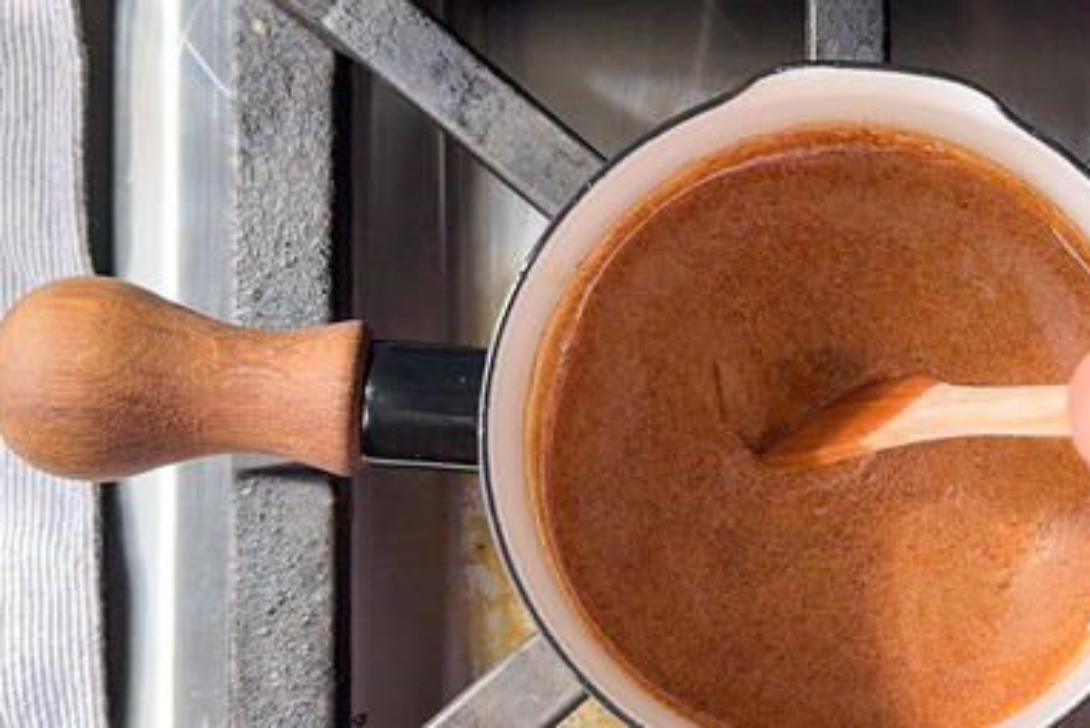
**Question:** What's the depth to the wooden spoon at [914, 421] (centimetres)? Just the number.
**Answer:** 39

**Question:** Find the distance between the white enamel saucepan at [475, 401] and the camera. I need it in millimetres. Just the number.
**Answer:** 391

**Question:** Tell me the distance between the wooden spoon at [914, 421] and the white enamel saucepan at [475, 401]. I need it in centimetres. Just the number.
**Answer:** 8

